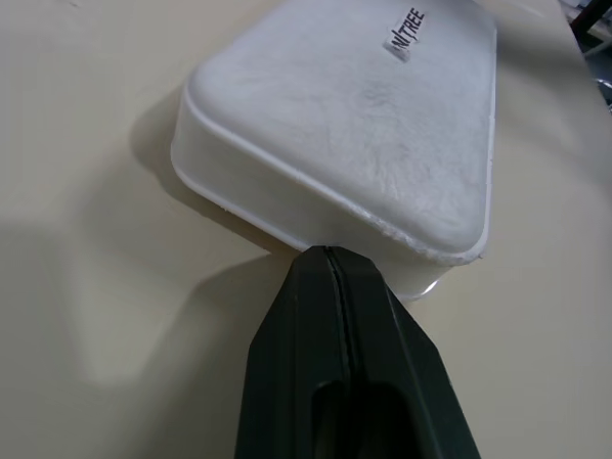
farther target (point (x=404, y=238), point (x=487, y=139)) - Point (x=487, y=139)
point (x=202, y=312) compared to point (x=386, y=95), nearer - Point (x=202, y=312)
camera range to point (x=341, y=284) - 73 mm
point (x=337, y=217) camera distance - 91 mm
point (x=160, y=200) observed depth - 106 mm
